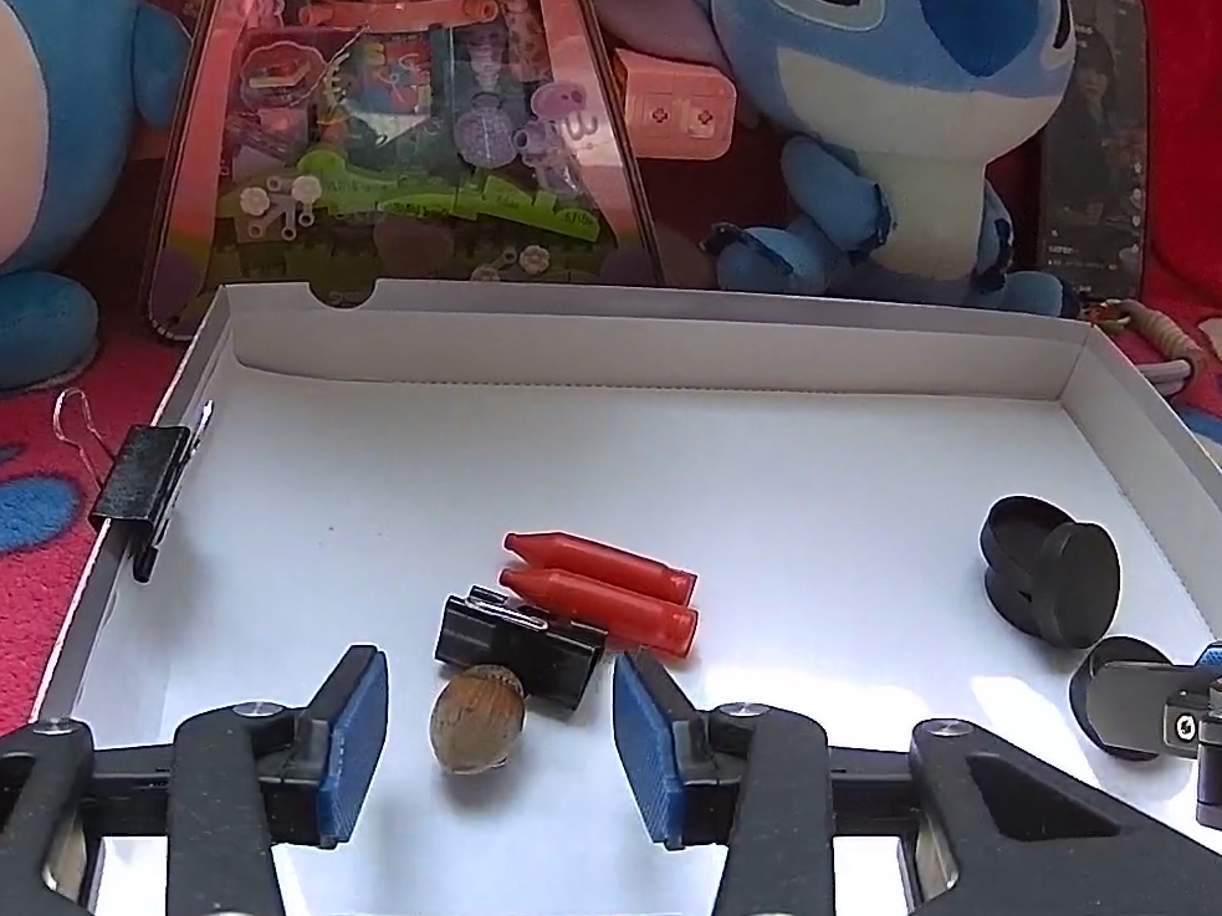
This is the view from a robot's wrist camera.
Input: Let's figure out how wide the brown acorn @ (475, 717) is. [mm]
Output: That'd be about 18 mm.
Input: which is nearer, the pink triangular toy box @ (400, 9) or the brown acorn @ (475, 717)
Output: The brown acorn is the nearer one.
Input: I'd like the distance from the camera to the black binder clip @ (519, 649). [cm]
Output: Close to 18.8 cm.
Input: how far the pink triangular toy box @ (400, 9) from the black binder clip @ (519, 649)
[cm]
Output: ~19.7 cm
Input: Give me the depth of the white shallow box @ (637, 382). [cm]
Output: I'd estimate 28.8 cm.
